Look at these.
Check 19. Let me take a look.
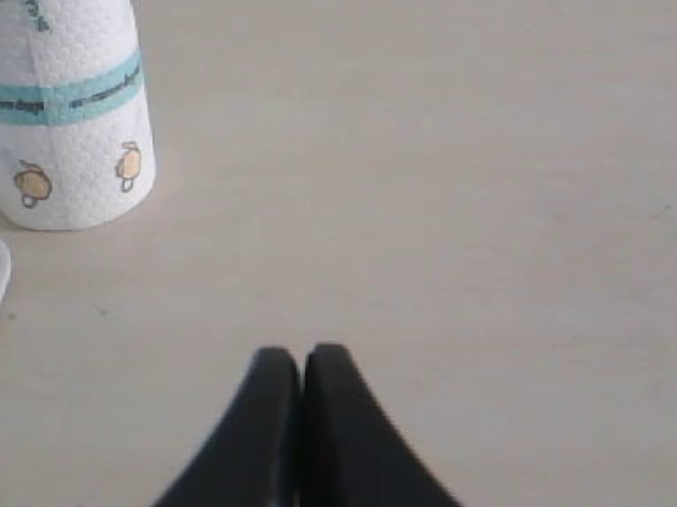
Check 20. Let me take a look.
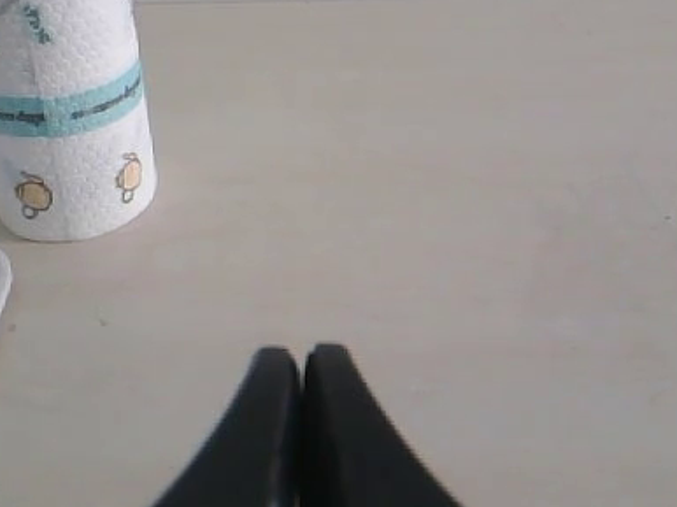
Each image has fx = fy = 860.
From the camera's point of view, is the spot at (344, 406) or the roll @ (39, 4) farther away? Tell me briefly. Looks like the roll @ (39, 4).
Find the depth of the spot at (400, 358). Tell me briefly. 0.367 m, roughly.
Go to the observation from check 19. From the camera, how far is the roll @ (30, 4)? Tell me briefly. The roll @ (30, 4) sits about 0.350 m away.
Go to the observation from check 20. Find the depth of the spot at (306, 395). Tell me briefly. Its depth is about 0.104 m.
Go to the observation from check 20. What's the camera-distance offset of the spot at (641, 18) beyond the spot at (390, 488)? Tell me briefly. 0.535 m, approximately.
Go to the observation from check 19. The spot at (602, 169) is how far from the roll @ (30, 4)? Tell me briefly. About 0.297 m apart.
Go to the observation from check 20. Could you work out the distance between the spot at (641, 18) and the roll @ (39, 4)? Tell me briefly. Best guess: 0.439 m.
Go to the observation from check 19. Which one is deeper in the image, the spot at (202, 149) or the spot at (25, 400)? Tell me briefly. The spot at (202, 149) sits farther back.
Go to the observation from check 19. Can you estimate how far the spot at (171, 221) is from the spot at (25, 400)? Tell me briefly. I get 0.120 m.
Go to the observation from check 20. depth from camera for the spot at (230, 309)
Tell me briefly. About 0.390 m from the camera.
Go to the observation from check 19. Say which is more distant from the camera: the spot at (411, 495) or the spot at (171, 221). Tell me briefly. Probably the spot at (171, 221).
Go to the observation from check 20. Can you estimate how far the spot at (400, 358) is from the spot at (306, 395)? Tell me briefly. The distance is about 0.267 m.
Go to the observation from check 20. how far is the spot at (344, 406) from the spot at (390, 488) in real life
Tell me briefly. Close to 0.018 m.
